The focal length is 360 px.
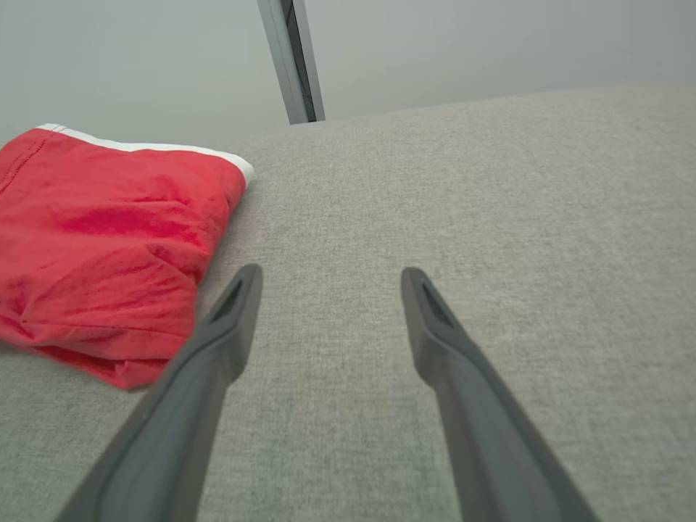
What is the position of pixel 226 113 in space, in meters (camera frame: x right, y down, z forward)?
(-0.232, -0.282, 0.663)

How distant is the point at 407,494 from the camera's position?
0.116 meters

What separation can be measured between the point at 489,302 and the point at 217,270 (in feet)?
0.472

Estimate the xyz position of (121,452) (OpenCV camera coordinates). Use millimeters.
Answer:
(-37, 31, 56)

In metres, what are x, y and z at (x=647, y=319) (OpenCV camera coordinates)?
(0.123, 0.024, 0.146)

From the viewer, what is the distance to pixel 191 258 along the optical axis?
17.1 centimetres

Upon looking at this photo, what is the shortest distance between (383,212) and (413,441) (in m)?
0.132

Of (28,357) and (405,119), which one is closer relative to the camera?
(28,357)

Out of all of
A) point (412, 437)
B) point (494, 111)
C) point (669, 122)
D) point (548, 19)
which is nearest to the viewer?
point (412, 437)

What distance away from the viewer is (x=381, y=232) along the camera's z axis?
0.205 m

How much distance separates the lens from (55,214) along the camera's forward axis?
7.11 inches

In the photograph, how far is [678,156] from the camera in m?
0.224

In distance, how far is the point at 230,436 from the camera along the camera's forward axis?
0.443ft

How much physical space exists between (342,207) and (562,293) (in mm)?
130

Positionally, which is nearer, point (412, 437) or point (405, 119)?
point (412, 437)

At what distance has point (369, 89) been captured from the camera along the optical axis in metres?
0.631

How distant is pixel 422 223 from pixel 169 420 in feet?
0.556

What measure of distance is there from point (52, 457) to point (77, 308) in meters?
0.062

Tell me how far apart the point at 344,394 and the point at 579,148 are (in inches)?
9.19

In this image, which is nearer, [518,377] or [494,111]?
[518,377]

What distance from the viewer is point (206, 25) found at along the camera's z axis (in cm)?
57.1

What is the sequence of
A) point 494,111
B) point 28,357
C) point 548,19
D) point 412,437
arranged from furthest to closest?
point 548,19 > point 494,111 > point 28,357 > point 412,437

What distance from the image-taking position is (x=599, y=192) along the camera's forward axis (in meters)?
0.207
